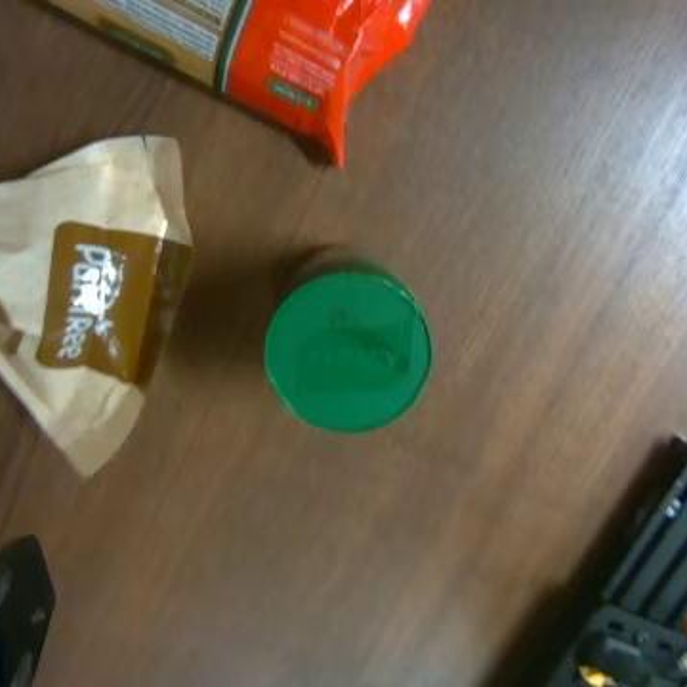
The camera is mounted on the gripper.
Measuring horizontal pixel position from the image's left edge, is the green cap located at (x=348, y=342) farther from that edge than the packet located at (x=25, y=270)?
yes
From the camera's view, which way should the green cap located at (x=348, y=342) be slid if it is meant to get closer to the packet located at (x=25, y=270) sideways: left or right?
left
